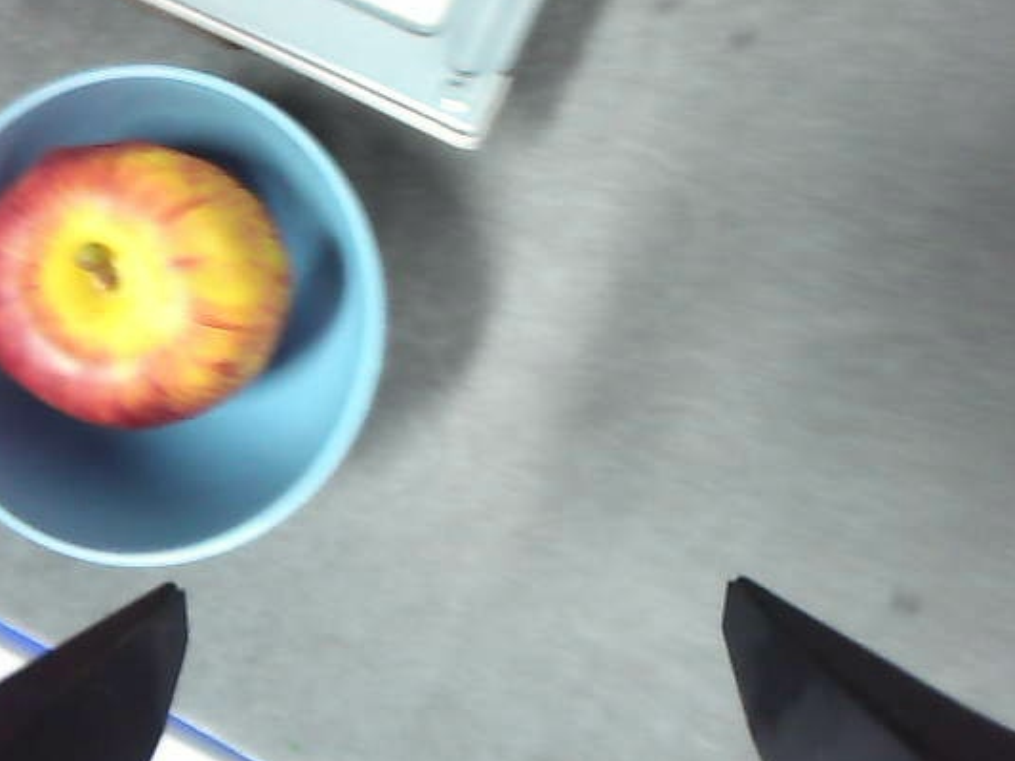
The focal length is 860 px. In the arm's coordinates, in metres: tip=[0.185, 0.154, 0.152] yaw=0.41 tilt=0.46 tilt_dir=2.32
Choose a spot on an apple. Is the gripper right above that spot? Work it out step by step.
Apple: pixel (128, 271)
Where the gripper would land: (528, 531)
Gap right in the picture ≈ -0.088 m
Gap up in the picture ≈ 0.063 m
Picture right, in the arm's axes = (cos(yaw), sin(yaw)) = (cos(0.41), sin(0.41)) = (0.917, 0.399)
Picture up, in the arm's axes = (-sin(yaw), cos(yaw)) = (-0.399, 0.917)
Move = gap right × picture right + gap up × picture up = -0.088 × (0.917, 0.399) + 0.063 × (-0.399, 0.917) = (-0.106, 0.023) m
New position = tip + move = (0.185, 0.154) + (-0.106, 0.023) = (0.079, 0.177) m
Distance to move = √((-0.106)² + 0.023²) = 0.108 m
Lined up (within 0.02 m)? 0.108 ≥ 0.02, so no
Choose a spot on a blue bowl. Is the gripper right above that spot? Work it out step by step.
Blue bowl: pixel (184, 491)
Where the gripper would land: (528, 531)
Gap right in the picture ≈ -0.090 m
Gap up in the picture ≈ 0.012 m
Picture right, in the arm's axes = (cos(yaw), sin(yaw)) = (cos(0.41), sin(0.41)) = (0.917, 0.399)
Picture up, in the arm's axes = (-sin(yaw), cos(yaw)) = (-0.399, 0.917)
Move = gap right × picture right + gap up × picture up = -0.090 × (0.917, 0.399) + 0.012 × (-0.399, 0.917) = (-0.087, -0.025) m
New position = tip + move = (0.185, 0.154) + (-0.087, -0.025) = (0.098, 0.129) m
Distance to move = √((-0.087)² + (-0.025)²) = 0.091 m
Lined up (within 0.02 m)? 0.091 ≥ 0.02, so no
